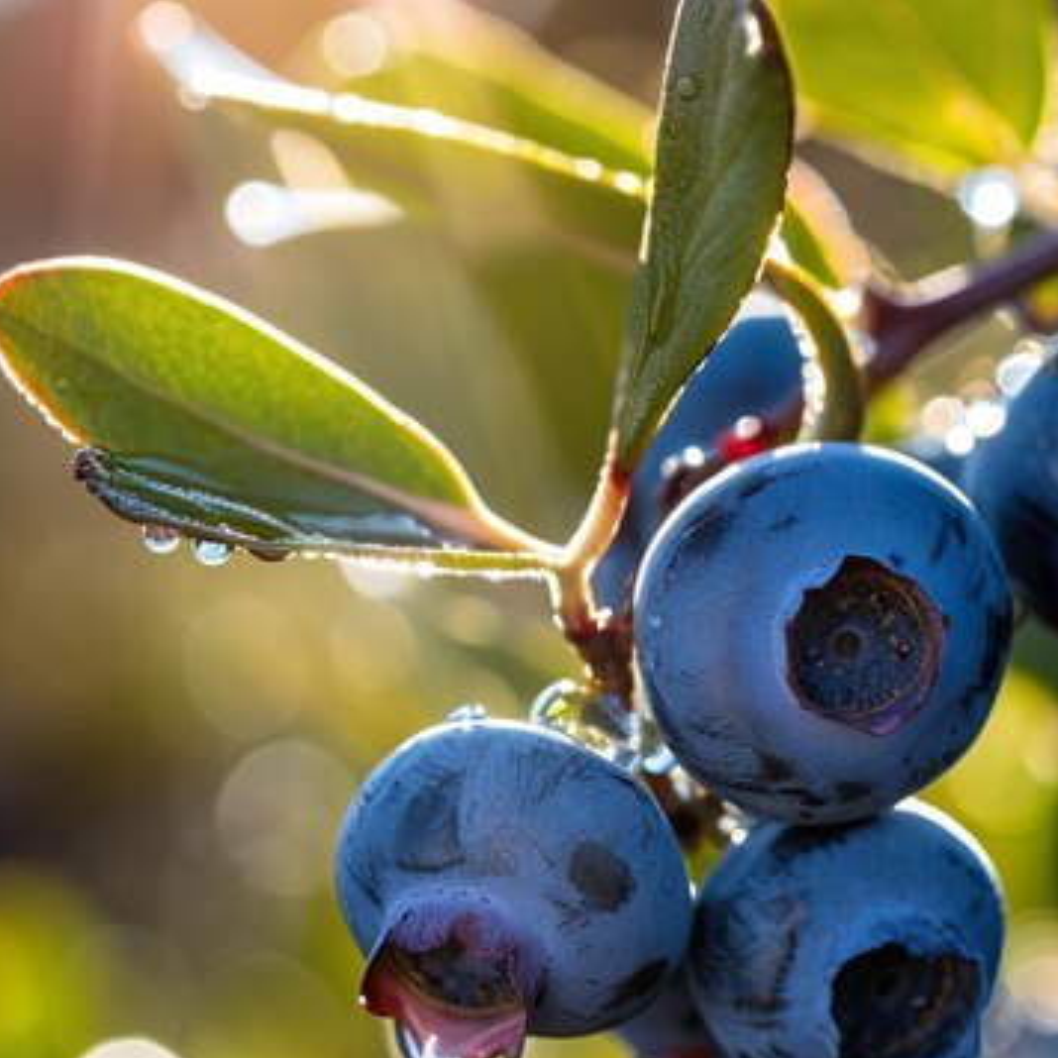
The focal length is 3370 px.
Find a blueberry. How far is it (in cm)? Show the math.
Location: (821, 631)
Opposite edges: (714, 789), (928, 471)
Span in pixels = √((928 - 714)² + (789 - 471)²) = 383 px
True span ≈ 1.2 cm
Depth = focal length · true span / span in pixels = 3370 · 1.2 / 383 = 10.6 cm
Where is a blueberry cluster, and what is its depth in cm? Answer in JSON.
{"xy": [821, 723], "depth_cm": 10.7}
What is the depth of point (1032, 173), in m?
0.152
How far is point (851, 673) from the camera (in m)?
0.108
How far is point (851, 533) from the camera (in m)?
0.106
